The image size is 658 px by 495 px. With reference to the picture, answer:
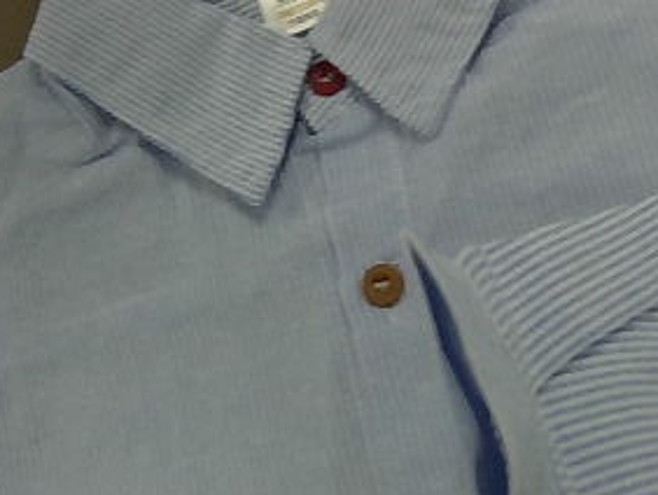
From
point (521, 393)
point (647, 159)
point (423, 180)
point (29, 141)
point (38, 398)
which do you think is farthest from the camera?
point (29, 141)

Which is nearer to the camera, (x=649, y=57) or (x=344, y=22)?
(x=649, y=57)

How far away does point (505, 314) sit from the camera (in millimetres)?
281

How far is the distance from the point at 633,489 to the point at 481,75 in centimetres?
13.1

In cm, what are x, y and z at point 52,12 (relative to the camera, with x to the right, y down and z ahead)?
(-9.5, -8.1, 37.6)

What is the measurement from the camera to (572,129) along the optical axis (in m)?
0.312

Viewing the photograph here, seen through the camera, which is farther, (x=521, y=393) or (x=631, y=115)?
(x=631, y=115)

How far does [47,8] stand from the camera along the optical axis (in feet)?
1.235

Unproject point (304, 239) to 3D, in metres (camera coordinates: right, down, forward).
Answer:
(-0.007, -0.003, 0.332)

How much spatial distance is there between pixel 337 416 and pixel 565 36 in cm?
13.1

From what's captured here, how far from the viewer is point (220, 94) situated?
34.8cm

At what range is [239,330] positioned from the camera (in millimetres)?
333

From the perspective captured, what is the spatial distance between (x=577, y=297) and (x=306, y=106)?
10.9 centimetres

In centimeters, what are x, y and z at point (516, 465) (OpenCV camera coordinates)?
(4.3, 4.9, 24.3)

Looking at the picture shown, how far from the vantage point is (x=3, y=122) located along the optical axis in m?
0.382

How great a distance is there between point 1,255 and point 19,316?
23mm

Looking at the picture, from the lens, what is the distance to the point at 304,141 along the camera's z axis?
0.339m

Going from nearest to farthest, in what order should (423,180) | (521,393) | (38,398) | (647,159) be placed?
(521,393) < (647,159) < (423,180) < (38,398)

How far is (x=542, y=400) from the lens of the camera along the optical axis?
0.270 meters

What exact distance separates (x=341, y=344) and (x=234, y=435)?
4.2cm

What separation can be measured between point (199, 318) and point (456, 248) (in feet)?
0.278

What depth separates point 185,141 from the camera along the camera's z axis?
0.348 meters
